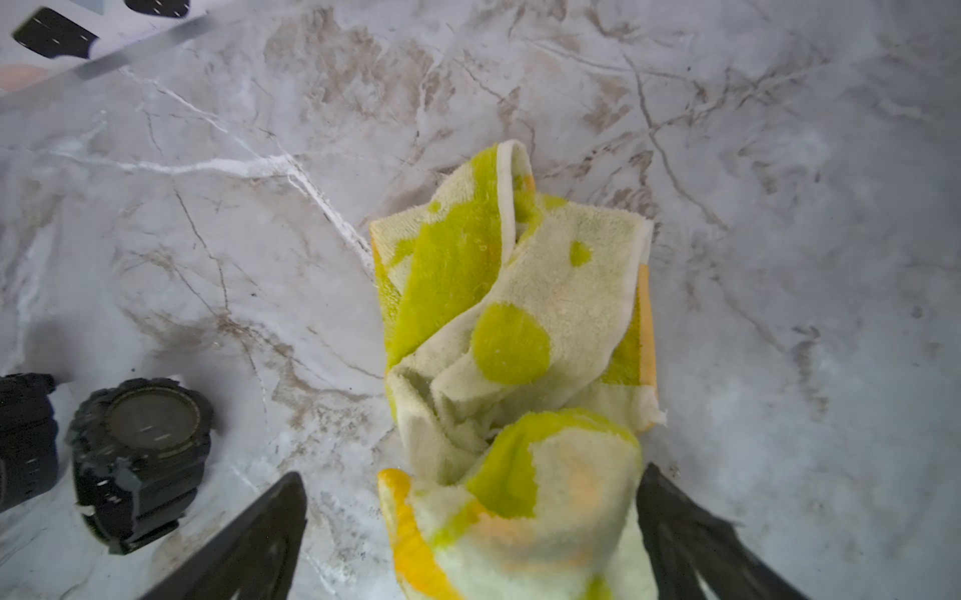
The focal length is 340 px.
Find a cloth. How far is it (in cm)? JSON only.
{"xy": [519, 311], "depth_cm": 13.9}
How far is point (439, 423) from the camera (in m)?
0.144
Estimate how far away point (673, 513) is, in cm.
7.9
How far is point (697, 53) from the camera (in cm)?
16.8
